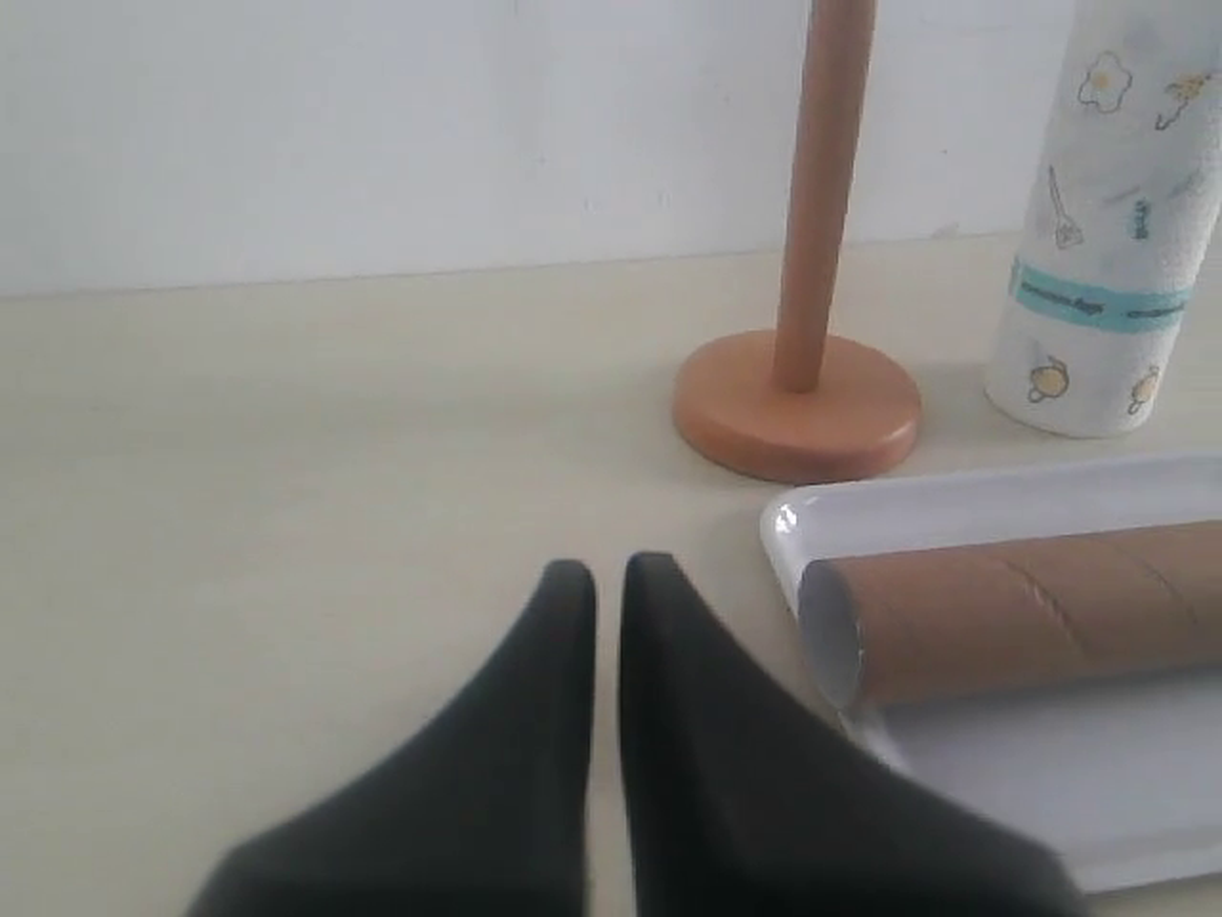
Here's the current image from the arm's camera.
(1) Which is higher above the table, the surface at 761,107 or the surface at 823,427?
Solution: The surface at 761,107
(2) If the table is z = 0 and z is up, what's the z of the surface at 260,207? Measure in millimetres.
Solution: 57 millimetres
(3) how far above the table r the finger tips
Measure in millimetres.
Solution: 178 millimetres
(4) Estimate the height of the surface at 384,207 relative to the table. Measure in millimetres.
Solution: 52 millimetres
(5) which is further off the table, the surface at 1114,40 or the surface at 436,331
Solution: The surface at 1114,40
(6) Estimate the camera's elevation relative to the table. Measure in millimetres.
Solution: 268 millimetres
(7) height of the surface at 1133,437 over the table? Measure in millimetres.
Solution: 0 millimetres
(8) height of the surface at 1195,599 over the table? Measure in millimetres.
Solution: 43 millimetres
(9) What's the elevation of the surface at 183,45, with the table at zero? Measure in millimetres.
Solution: 160 millimetres
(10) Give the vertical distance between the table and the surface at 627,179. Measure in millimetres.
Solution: 62 millimetres
